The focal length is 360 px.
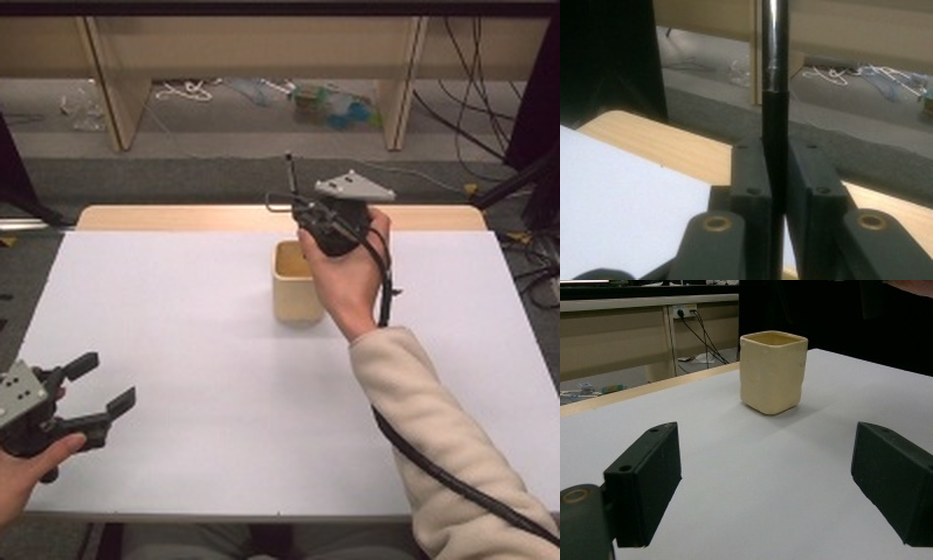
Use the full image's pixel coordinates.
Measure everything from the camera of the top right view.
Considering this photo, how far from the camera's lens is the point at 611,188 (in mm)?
410

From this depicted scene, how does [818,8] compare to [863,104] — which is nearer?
[818,8]

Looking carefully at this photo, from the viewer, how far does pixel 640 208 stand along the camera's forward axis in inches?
15.03

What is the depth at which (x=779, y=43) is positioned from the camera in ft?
0.305

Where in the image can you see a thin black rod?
[772, 71]

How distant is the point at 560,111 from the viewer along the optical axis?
119.6 centimetres

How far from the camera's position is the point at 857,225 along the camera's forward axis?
0.069m

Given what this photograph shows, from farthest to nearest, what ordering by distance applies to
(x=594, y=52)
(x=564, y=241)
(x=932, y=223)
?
(x=594, y=52), (x=932, y=223), (x=564, y=241)

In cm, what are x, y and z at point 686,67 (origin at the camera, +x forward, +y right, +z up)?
(235.2, -40.0, 48.1)

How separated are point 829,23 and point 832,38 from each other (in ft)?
0.216

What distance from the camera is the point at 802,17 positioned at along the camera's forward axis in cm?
157.3

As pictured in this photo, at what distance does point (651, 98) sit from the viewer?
1428 mm

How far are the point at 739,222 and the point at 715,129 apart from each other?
5.584 feet

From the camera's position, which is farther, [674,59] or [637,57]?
[674,59]

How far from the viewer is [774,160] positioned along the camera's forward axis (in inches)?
3.91

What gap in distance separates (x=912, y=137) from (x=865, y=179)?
39.6 centimetres

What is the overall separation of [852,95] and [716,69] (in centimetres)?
87.7

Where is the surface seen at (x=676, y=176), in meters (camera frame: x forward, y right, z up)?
(0.427, -0.085, -0.044)
